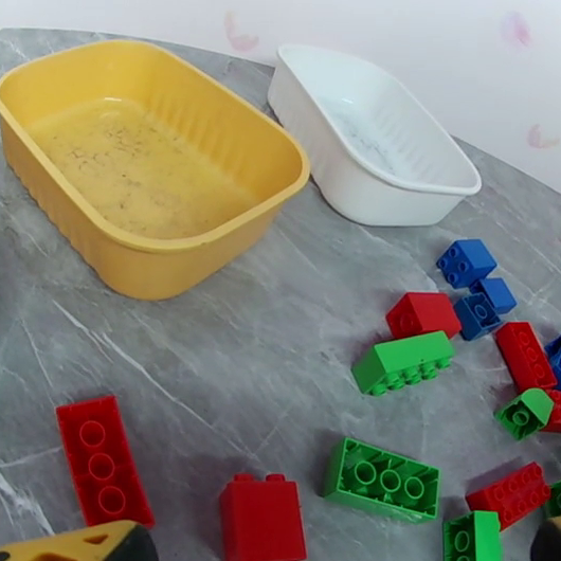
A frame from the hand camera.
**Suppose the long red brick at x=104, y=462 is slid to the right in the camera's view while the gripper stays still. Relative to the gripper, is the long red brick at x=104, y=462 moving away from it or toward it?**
toward it

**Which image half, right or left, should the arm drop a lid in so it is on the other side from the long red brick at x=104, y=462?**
right

